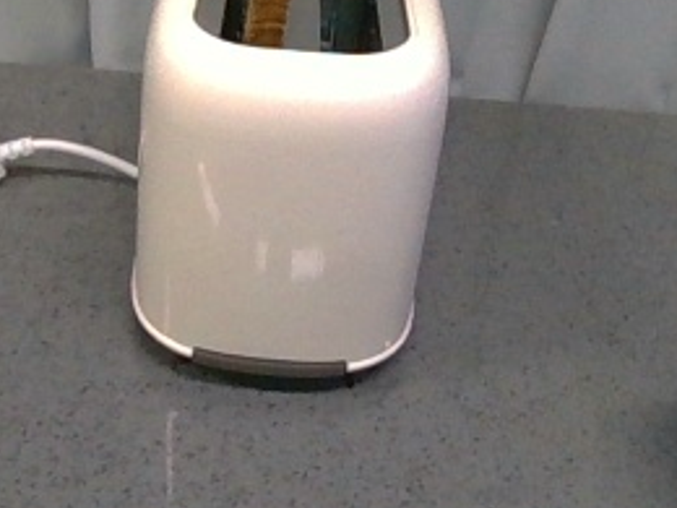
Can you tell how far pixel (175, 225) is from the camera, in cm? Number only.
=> 44.0
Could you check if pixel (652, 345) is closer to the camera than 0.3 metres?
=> No
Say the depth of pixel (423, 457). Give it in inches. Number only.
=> 18.5
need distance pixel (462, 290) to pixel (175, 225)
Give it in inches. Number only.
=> 7.4
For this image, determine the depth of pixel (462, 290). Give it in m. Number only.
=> 0.569
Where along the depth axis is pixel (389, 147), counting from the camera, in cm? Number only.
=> 41.6
